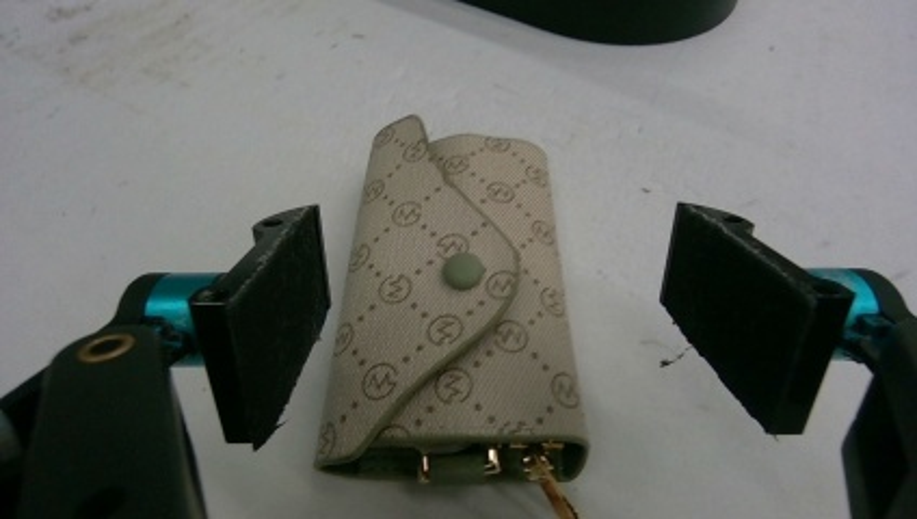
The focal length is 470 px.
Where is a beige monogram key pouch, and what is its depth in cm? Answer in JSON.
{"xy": [453, 405], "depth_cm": 10.2}
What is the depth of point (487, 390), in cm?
10.5
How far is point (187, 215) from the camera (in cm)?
16.4
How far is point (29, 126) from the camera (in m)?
0.19
